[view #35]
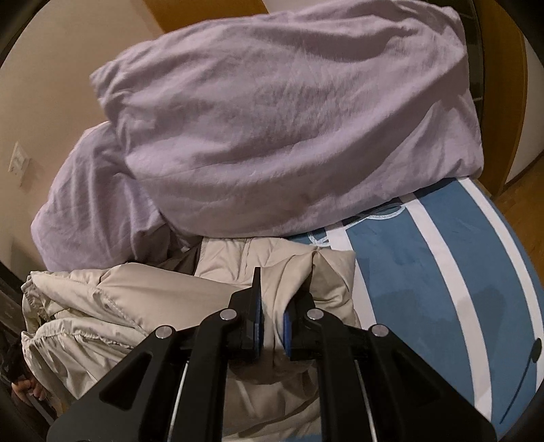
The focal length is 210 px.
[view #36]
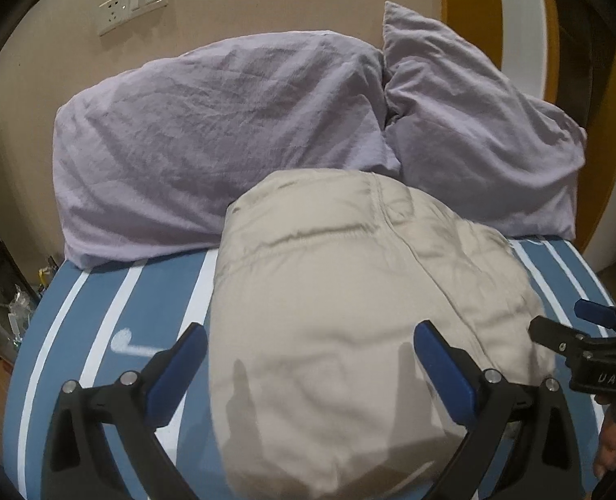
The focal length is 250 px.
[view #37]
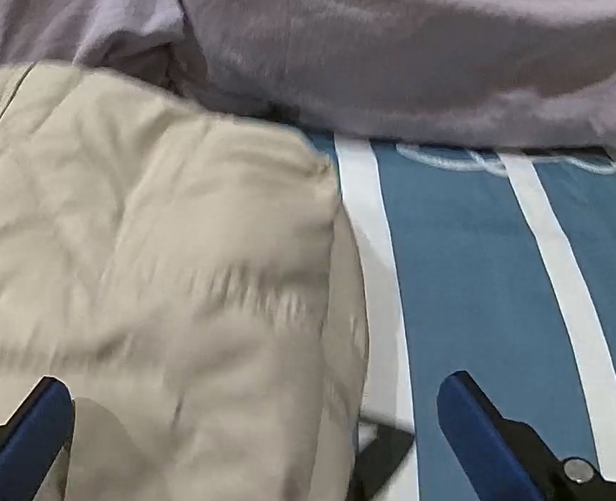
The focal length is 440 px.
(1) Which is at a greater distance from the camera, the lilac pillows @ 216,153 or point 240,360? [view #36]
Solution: the lilac pillows @ 216,153
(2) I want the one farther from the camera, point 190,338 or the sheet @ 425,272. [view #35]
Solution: the sheet @ 425,272
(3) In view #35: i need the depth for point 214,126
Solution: 24 centimetres
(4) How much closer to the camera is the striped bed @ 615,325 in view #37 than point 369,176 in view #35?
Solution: 4 centimetres
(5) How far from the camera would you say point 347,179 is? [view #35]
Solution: 27 centimetres
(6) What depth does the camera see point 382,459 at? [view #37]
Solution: 18 centimetres
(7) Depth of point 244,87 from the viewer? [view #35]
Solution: 22 centimetres
